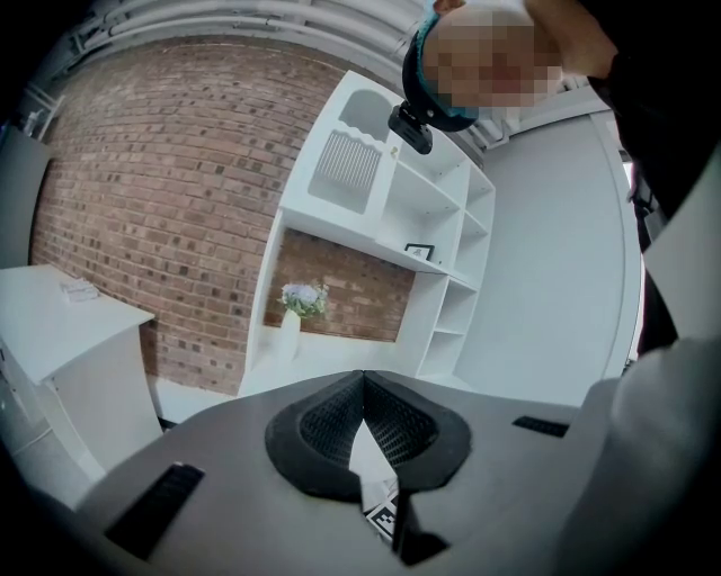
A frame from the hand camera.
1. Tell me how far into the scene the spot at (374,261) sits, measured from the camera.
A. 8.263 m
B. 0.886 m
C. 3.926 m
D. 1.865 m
B.
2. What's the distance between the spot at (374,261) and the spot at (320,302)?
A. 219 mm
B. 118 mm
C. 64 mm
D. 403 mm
D.
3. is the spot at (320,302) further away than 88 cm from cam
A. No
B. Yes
A.
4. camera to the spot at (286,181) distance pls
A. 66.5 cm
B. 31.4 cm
A.
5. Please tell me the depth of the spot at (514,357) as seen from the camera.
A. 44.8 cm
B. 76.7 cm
B.
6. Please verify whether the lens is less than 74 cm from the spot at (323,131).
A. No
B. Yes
B.
